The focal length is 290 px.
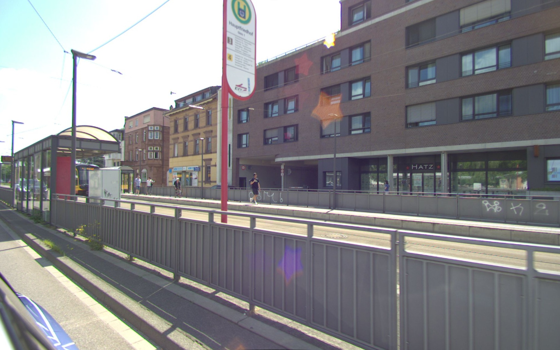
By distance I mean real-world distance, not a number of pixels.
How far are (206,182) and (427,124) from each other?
28.0 meters

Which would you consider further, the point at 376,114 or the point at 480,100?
the point at 376,114

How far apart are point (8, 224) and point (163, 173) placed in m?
45.4

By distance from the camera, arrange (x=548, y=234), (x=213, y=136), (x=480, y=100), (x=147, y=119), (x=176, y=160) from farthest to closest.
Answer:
(x=147, y=119), (x=176, y=160), (x=213, y=136), (x=480, y=100), (x=548, y=234)

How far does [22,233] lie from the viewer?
7.21 metres

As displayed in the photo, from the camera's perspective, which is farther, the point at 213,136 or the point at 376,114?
the point at 213,136

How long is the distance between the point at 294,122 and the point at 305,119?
56.1 inches

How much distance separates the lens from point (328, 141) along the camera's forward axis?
86.3 ft

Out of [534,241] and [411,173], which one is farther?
[411,173]

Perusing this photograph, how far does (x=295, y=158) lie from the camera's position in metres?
28.9

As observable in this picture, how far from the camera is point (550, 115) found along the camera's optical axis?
53.4ft

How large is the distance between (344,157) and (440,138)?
7.58 m

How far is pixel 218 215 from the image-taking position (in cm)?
1393

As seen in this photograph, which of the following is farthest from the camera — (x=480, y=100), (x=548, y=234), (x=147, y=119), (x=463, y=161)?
(x=147, y=119)

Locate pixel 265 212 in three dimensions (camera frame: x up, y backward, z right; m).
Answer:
(-1.90, -14.82, -0.52)

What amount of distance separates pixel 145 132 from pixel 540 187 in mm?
54353

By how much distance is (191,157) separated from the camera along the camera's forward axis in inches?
1681

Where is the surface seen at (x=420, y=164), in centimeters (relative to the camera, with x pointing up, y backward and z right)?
(75, -2292, 1141)

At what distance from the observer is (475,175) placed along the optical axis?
2042 centimetres

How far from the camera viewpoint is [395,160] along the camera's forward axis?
954 inches

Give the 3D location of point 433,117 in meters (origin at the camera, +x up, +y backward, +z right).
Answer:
(3.90, -20.57, 11.17)

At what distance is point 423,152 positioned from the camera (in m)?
21.5

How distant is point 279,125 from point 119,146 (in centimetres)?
2185
